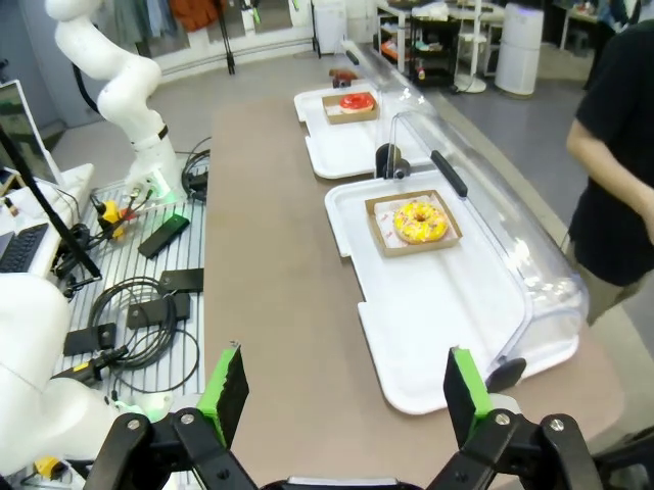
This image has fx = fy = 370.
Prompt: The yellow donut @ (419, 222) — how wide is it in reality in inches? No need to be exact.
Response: 4 in

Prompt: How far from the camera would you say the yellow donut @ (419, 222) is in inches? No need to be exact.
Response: 25 in

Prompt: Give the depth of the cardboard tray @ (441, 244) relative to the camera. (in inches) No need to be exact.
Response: 24 in

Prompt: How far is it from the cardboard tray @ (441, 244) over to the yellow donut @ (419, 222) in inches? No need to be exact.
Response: 2 in

